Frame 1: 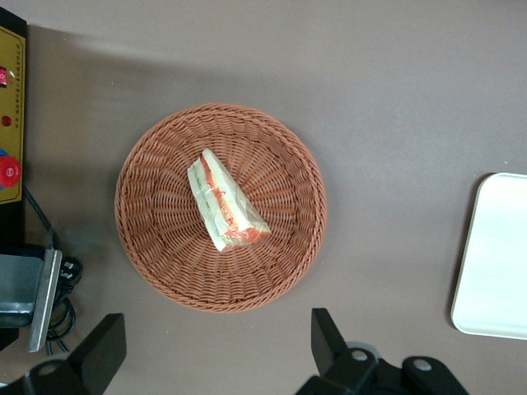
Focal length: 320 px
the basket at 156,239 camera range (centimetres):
49.0
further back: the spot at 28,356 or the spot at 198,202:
spot at 28,356
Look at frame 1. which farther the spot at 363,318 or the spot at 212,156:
spot at 363,318
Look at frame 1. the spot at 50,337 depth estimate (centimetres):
50.5
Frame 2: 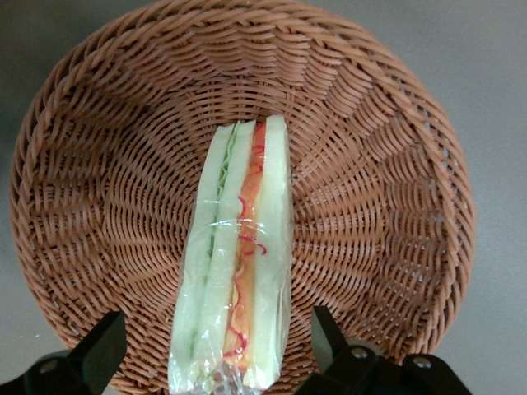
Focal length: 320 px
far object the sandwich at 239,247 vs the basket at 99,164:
basket
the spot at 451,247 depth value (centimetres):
18.3
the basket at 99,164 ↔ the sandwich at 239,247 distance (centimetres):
14.5
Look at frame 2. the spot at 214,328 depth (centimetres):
14.2
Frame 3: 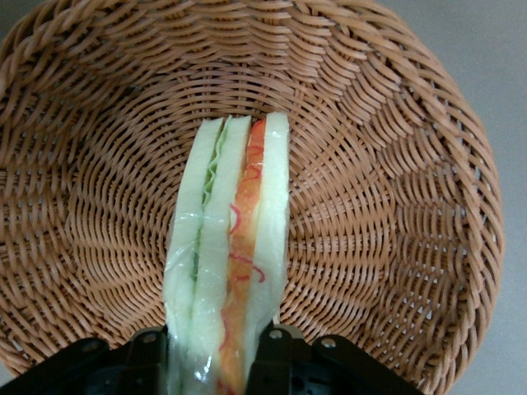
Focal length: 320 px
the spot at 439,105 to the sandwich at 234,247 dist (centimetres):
10.8
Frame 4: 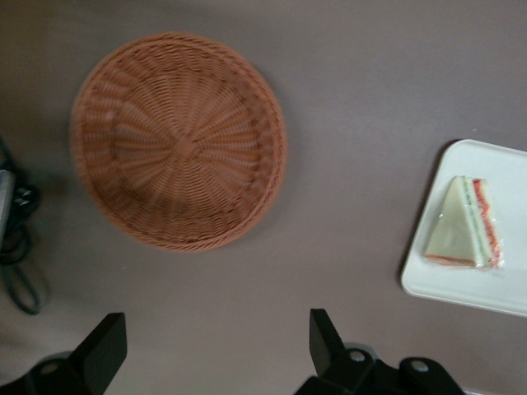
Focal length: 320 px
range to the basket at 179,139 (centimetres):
47.4
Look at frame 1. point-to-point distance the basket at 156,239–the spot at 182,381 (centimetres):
25.6
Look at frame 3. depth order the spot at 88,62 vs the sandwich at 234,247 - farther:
spot at 88,62
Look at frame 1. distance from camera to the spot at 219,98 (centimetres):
47.2
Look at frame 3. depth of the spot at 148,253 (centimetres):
21.5
